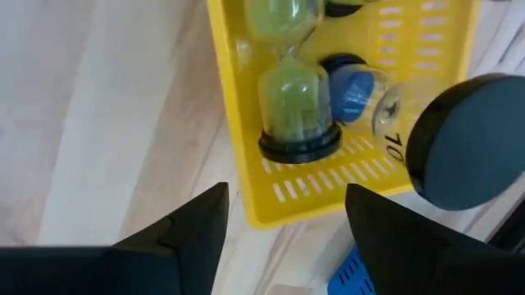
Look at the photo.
**Question:** Relative to the camera, what is the 3D location of the black round roll? Give three values in centimeters along the axes x forward, y left, z up.
**Answer:** (8.1, -6.2, 0.3)

